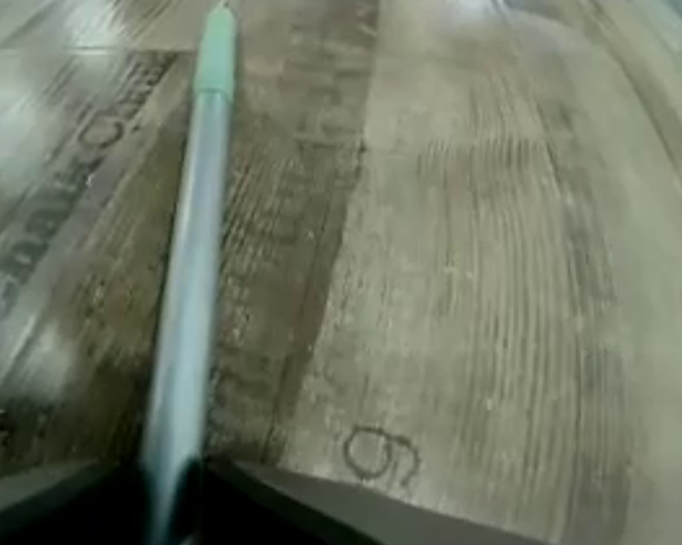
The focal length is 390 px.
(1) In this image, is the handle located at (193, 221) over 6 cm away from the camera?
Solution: Yep
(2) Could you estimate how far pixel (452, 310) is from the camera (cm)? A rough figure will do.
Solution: 15 cm
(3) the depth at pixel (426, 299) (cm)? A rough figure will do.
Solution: 15 cm
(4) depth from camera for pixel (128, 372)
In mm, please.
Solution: 116 mm
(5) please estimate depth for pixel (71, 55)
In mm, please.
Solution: 205 mm
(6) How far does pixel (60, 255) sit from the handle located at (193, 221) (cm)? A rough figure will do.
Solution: 6 cm
